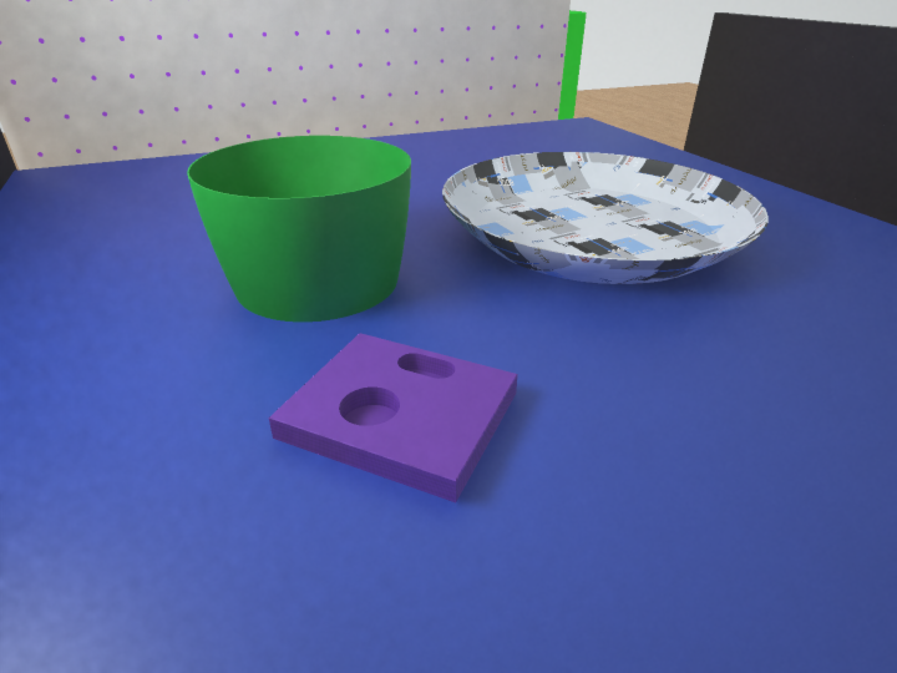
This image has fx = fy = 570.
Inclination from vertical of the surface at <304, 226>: 5°
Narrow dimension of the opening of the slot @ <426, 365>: 2cm
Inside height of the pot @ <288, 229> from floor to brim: 9cm
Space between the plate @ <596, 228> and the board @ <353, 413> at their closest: 12cm
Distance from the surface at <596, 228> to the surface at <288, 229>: 29cm
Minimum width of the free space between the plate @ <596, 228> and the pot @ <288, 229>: 5cm
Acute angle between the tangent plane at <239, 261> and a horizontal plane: 81°
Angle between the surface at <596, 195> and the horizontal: 1°
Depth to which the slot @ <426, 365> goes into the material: 1cm
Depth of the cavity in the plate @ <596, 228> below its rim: 3cm
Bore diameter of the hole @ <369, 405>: 3cm
